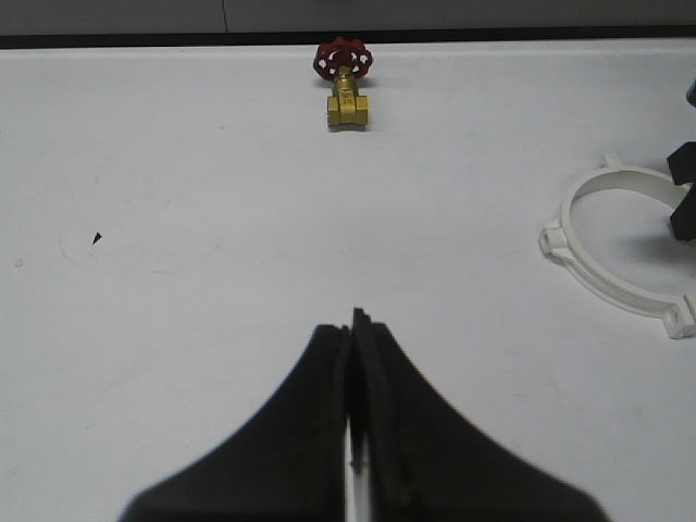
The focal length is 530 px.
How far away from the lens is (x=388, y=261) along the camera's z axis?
0.378m

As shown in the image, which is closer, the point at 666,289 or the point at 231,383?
the point at 231,383

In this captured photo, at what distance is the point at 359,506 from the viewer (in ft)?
0.580

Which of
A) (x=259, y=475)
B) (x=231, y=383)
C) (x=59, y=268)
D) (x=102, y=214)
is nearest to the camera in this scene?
(x=259, y=475)

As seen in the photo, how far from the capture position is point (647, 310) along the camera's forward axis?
356 millimetres

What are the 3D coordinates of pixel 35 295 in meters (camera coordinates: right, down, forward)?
(-0.206, 0.038, 0.354)

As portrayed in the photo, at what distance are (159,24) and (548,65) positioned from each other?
378 mm

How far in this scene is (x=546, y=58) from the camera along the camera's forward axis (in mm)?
525

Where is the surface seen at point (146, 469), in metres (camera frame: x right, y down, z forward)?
(-0.110, 0.126, 0.292)

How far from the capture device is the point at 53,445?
29.8 cm

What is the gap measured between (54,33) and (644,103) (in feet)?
1.822

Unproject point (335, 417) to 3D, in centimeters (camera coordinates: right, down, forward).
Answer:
(-0.2, 2.7, 8.1)

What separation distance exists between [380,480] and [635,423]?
306mm

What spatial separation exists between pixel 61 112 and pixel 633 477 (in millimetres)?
496

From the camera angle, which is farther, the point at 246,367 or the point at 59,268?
the point at 59,268

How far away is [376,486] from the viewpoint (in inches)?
2.76

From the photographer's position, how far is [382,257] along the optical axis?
38.0 centimetres

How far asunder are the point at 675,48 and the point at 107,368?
0.586 meters

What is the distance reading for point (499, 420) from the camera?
12.34 inches

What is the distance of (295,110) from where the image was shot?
0.472 meters

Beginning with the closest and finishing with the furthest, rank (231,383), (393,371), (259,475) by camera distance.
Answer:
(259,475) < (393,371) < (231,383)

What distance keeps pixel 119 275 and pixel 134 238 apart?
3.1 centimetres

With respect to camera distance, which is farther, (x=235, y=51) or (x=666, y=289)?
(x=235, y=51)
